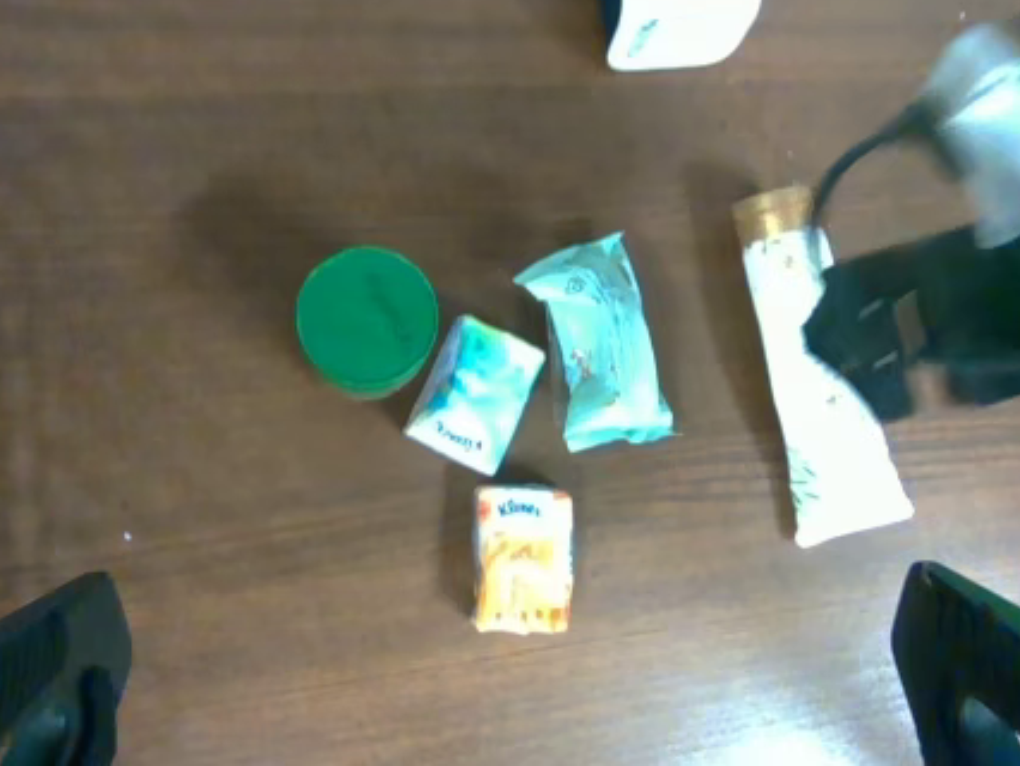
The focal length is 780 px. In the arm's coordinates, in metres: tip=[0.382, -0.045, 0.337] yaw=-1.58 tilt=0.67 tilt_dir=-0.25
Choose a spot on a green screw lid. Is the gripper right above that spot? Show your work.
Green screw lid: at (367, 312)
Where the gripper would land: (397, 514)
Gap right in the image: about -0.021 m
Gap up in the image: about 0.095 m
Image right, in the arm's axes = (cos(yaw), sin(yaw)) = (cos(-1.58), sin(-1.58)) = (-0.009, -1.000)
Image up, in the arm's axes = (-sin(yaw), cos(yaw)) = (1.000, -0.009)
Move = gap right * image right + gap up * image up = -0.021 * (-0.009, -1.000) + 0.095 * (1.000, -0.009) = (0.095, 0.020) m
New position = tip + move = (0.382, -0.045) + (0.095, 0.020) = (0.477, -0.025) m
Length of the move = sqrt(0.095^2 + 0.020^2) = 0.097 m
Lined up (within 0.02 m)? 0.097 >= 0.02, so no
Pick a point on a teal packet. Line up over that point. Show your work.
Teal packet: at (580, 283)
Where the gripper would land: (397, 514)
Gap right in the image: about 0.091 m
Gap up in the image: about 0.125 m
Image right, in the arm's axes = (cos(yaw), sin(yaw)) = (cos(-1.58), sin(-1.58)) = (-0.009, -1.000)
Image up, in the arm's axes = (-sin(yaw), cos(yaw)) = (1.000, -0.009)
Move = gap right * image right + gap up * image up = 0.091 * (-0.009, -1.000) + 0.125 * (1.000, -0.009) = (0.124, -0.092) m
New position = tip + move = (0.382, -0.045) + (0.124, -0.092) = (0.506, -0.137) m
Length of the move = sqrt(0.124^2 + (-0.092)^2) = 0.154 m
Lined up already (within 0.02 m)? 0.154 >= 0.02, so no
